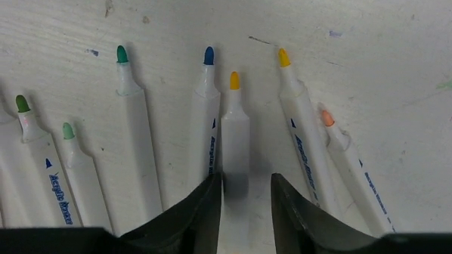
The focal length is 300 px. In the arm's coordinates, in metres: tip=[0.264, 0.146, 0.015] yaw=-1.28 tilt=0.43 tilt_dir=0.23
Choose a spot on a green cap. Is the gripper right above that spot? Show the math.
Green cap: at (23, 106)
Going straight down, the gripper lands at: (245, 165)
Offset right in the picture ≈ -0.101 m
Offset up in the picture ≈ 0.033 m
Picture right, in the arm's axes = (cos(yaw), sin(yaw)) = (cos(-1.28), sin(-1.28)) = (0.287, -0.958)
Picture up, in the arm's axes = (-sin(yaw), cos(yaw)) = (0.958, 0.287)
Move = offset right × picture right + offset up × picture up = -0.101 × (0.287, -0.958) + 0.033 × (0.958, 0.287) = (0.003, 0.106) m
Target = tip + move = (0.264, 0.146) + (0.003, 0.106) = (0.267, 0.252) m
Length of the move = √(0.003² + 0.106²) = 0.106 m
Lined up (within 0.02 m)? 0.106 ≥ 0.02, so no
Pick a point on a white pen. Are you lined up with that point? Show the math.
White pen: at (205, 100)
Going straight down, the gripper lands at: (245, 165)
Offset right in the picture ≈ -0.018 m
Offset up in the picture ≈ 0.034 m
Picture right, in the arm's axes = (cos(yaw), sin(yaw)) = (cos(-1.28), sin(-1.28)) = (0.287, -0.958)
Picture up, in the arm's axes = (-sin(yaw), cos(yaw)) = (0.958, 0.287)
Move = offset right × picture right + offset up × picture up = -0.018 × (0.287, -0.958) + 0.034 × (0.958, 0.287) = (0.027, 0.027) m
Target = tip + move = (0.264, 0.146) + (0.027, 0.027) = (0.291, 0.173) m
Length of the move = √(0.027² + 0.027²) = 0.038 m
Lined up (within 0.02 m)? 0.038 ≥ 0.02, so no
